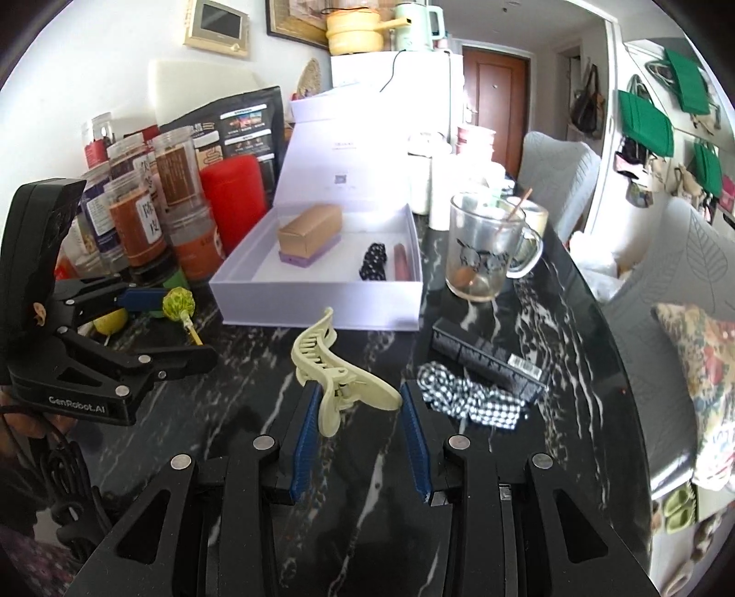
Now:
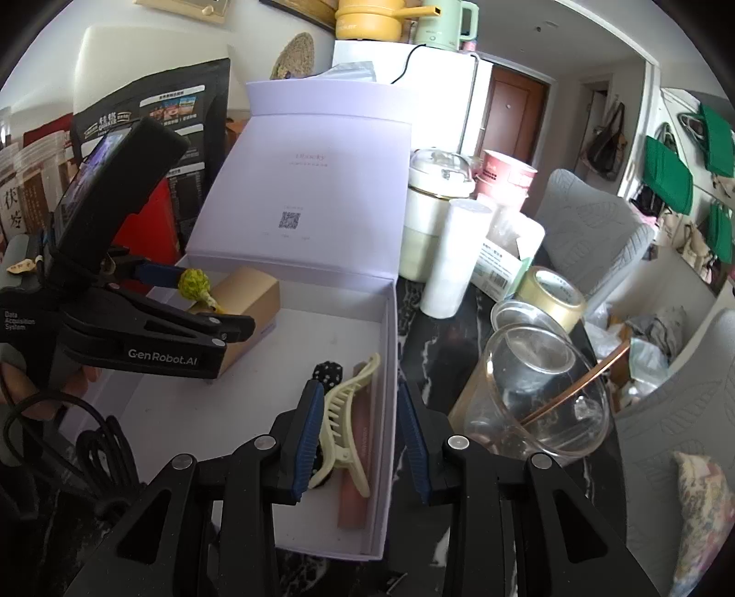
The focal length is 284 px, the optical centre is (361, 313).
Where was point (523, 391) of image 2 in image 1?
[484, 228]
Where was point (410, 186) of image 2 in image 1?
[409, 153]
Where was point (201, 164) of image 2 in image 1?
[272, 155]
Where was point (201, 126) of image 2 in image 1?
[269, 131]
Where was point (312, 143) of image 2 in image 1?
[343, 136]
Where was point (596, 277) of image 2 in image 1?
[562, 201]
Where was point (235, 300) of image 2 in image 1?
[318, 217]
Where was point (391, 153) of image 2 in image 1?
[393, 135]
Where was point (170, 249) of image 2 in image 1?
[263, 203]
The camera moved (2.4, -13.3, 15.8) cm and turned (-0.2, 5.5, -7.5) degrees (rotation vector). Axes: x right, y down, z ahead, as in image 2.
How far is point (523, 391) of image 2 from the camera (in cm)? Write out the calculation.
In image 1: (484, 228)
Lens distortion: too large to triangulate
Estimated depth ≈ 15.4 cm
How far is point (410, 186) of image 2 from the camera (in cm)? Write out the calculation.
In image 1: (409, 153)
Lens distortion: too large to triangulate
Estimated depth ≈ 28.9 cm
